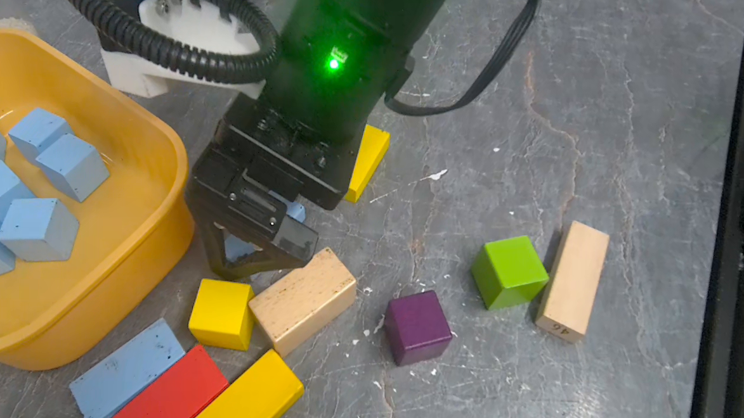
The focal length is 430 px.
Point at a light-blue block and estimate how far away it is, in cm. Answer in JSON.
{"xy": [127, 372], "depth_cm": 24.4}
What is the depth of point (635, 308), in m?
0.273
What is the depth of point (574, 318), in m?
0.255
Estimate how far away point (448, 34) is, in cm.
41.6
